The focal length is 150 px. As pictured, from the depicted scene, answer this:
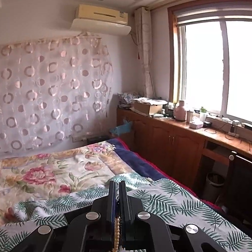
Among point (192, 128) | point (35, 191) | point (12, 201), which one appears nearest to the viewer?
point (12, 201)

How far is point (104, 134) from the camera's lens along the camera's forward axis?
237.1cm

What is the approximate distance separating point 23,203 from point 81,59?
6.146 feet

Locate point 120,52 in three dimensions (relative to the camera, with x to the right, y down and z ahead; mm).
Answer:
(-80, -1162, 2245)

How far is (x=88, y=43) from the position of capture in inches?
75.90

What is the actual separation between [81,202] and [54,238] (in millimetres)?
817

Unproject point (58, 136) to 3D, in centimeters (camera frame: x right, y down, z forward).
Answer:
(-95.3, 13.6, 201.2)

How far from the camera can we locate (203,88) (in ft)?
5.74

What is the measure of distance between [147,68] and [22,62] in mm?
1721

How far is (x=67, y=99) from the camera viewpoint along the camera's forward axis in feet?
6.49

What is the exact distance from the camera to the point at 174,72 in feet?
6.37

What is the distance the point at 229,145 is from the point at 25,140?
2317 mm

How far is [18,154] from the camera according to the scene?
1.70 m

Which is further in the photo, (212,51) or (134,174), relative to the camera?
(212,51)

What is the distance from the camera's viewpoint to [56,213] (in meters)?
0.65

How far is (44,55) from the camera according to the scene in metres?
1.65

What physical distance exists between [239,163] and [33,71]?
2212 mm

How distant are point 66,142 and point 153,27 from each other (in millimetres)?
2220

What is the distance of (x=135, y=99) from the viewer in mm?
2068

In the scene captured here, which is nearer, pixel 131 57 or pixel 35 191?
pixel 35 191

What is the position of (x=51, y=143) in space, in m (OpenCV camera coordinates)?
(-1.042, 0.228, 1.977)

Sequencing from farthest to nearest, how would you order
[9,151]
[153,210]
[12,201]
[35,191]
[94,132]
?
[94,132] > [9,151] > [35,191] > [12,201] > [153,210]
